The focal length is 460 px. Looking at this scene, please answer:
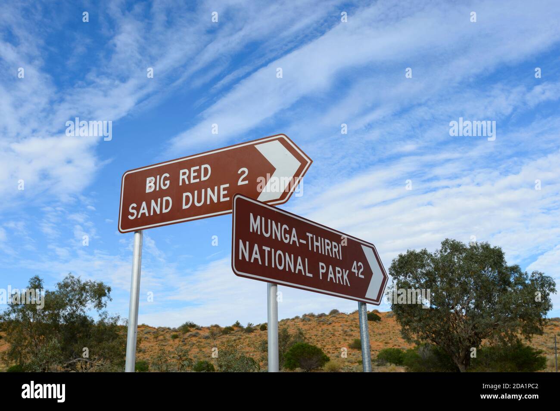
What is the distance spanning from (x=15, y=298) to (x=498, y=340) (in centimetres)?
3296

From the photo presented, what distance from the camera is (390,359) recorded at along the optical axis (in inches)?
1506

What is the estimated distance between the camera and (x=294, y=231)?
4.18m

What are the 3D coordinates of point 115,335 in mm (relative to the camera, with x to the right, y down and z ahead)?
(-11866, 9394, 33125)

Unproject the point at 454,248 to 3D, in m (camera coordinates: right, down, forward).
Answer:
(12.78, 3.18, 33.56)

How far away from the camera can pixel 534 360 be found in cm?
3234

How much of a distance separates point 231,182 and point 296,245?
1247mm

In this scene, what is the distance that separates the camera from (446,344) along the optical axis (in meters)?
32.2

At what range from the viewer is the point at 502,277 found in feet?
107

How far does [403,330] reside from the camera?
33.4 m

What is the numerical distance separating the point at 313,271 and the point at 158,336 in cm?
5446

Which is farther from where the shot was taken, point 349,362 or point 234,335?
point 234,335

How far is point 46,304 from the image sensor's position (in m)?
31.9

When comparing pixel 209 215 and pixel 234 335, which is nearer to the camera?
pixel 209 215

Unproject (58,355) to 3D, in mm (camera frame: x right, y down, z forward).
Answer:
(-14592, 9898, 30203)

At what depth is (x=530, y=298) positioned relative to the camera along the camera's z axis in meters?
30.4

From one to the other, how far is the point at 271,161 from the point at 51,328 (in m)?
32.7

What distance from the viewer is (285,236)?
4.05 metres

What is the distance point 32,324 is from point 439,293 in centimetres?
2802

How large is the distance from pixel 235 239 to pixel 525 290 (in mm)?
32247
